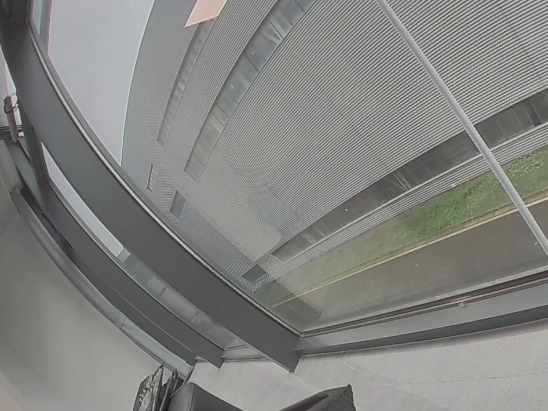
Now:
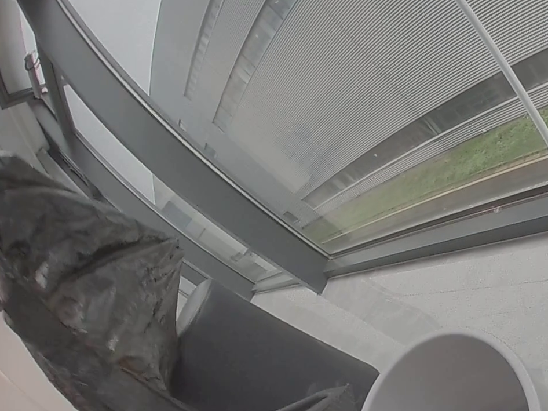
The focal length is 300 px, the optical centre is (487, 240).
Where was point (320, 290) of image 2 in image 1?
[291, 368]
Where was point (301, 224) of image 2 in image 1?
[270, 303]
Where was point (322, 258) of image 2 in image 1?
[293, 336]
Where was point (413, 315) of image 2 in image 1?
[386, 403]
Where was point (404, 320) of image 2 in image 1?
[377, 408]
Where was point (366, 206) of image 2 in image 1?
[337, 294]
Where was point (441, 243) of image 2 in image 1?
[410, 333]
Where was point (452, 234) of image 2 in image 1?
[420, 325]
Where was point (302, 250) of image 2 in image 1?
[273, 328]
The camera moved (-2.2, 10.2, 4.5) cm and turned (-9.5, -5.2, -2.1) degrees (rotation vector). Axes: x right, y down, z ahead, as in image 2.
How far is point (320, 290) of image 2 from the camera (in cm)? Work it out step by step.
Match in image 1: (291, 368)
Lens distortion: too large to triangulate
Depth by eye ~ 114.9 cm
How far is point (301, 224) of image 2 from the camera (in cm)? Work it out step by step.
Match in image 1: (270, 303)
Lens distortion: too large to triangulate
Depth by eye ~ 100.2 cm
